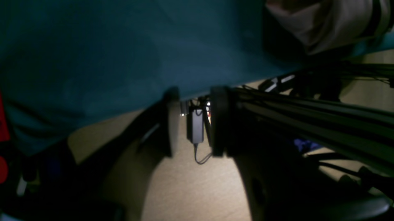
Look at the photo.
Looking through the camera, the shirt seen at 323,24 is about 171 millimeters away.
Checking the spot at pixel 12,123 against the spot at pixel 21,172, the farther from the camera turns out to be the spot at pixel 21,172.
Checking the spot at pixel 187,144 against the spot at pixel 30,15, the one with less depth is the spot at pixel 30,15.
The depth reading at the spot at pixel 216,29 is 165 millimeters.
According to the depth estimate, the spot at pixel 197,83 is 173 millimeters from the camera.
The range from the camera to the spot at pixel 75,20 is 136 millimeters.
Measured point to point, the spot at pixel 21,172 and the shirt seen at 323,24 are 340 millimeters apart.
